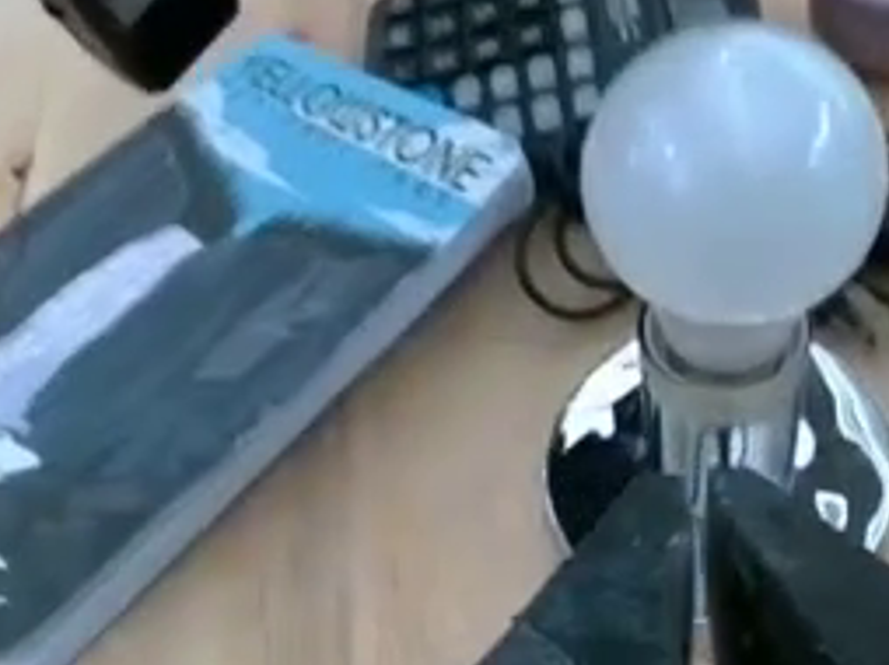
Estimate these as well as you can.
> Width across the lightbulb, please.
About 56 millimeters
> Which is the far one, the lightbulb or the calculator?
The calculator
